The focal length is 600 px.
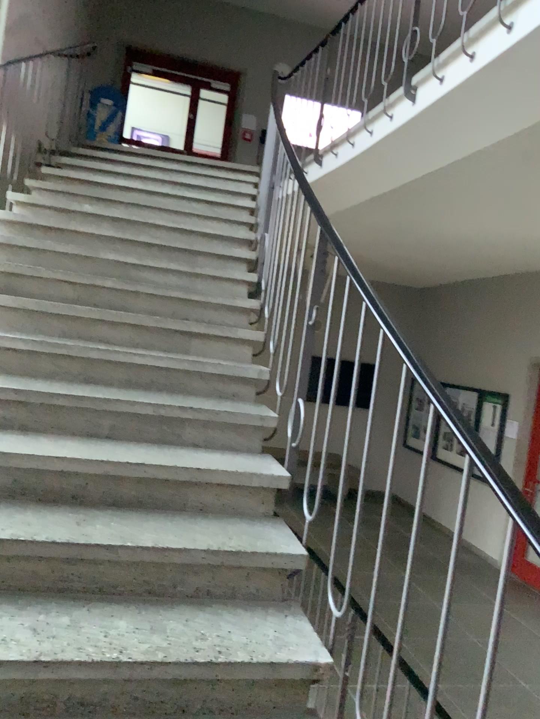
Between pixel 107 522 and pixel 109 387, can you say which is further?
pixel 109 387

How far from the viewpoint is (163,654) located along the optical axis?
1.44m

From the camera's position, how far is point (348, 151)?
13.9 ft

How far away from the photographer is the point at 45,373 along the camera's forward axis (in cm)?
243

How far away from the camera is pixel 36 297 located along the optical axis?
2.97 m

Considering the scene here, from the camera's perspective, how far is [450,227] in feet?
16.2

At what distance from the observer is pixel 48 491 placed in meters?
1.93

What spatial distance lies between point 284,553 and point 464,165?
2.77 m

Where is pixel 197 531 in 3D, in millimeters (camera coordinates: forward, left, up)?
(1872, 224, -559)

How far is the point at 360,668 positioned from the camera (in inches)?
74.6

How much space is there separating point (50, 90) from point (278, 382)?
3.22 meters

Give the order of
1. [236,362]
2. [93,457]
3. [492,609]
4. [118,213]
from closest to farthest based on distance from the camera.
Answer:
[492,609] → [93,457] → [236,362] → [118,213]

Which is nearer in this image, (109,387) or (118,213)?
(109,387)

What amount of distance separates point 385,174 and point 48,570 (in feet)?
11.2

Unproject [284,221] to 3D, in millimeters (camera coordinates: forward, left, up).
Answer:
(3207, -80, 693)

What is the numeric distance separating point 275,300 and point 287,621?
159cm

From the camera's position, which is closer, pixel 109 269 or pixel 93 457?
pixel 93 457

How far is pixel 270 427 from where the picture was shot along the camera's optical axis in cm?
240

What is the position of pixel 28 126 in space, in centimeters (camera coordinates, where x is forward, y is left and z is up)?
(420, 168, 157)

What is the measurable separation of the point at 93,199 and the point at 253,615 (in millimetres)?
3336

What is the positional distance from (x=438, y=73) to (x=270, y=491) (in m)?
2.33

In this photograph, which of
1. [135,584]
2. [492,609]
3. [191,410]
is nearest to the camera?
[492,609]

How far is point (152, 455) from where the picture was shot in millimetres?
2076
